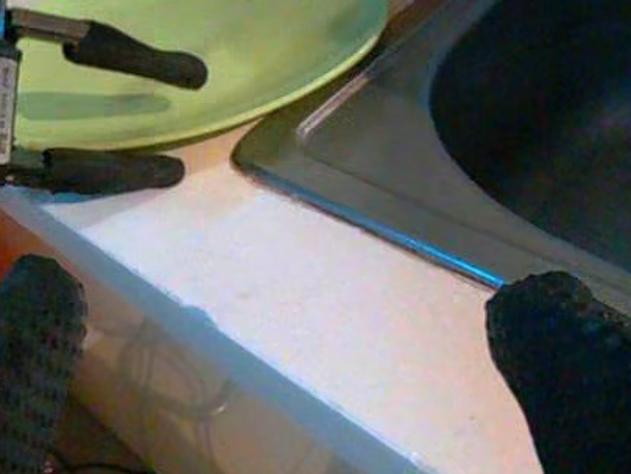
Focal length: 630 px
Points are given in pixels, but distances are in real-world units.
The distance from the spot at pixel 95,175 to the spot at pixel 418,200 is 13.2 centimetres.
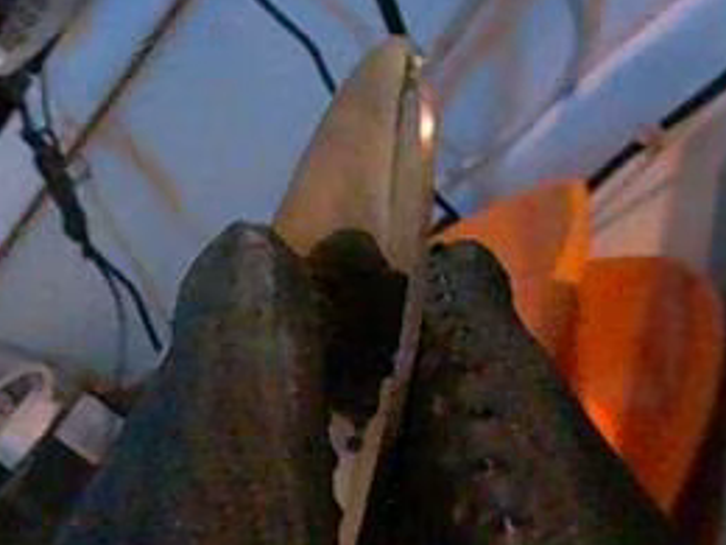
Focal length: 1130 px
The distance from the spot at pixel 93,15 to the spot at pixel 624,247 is 27.4 centimetres.
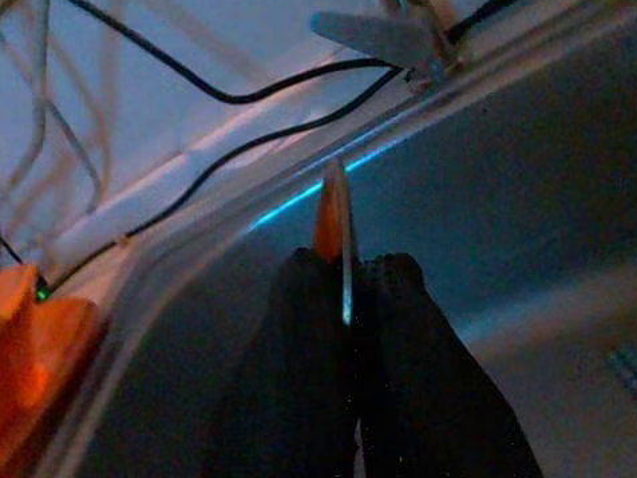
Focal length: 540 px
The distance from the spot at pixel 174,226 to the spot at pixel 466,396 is 39.2 centimetres.
